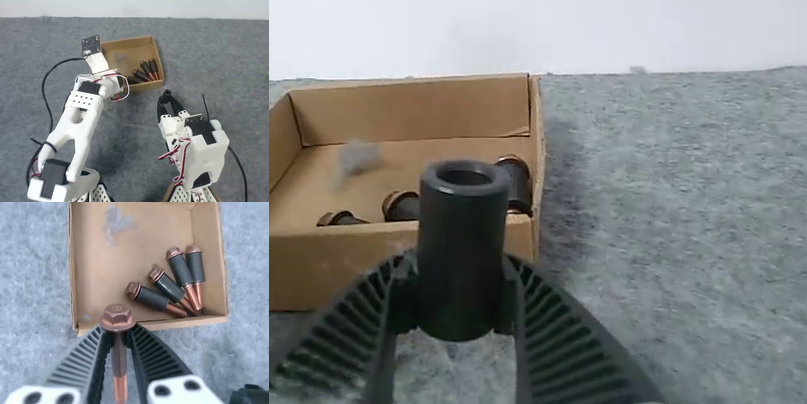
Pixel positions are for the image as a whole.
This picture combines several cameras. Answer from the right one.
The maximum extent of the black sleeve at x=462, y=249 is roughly four centimetres.
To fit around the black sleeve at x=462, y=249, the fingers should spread two centimetres.
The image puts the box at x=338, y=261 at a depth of twenty centimetres.
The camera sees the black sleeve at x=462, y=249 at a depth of ten centimetres.
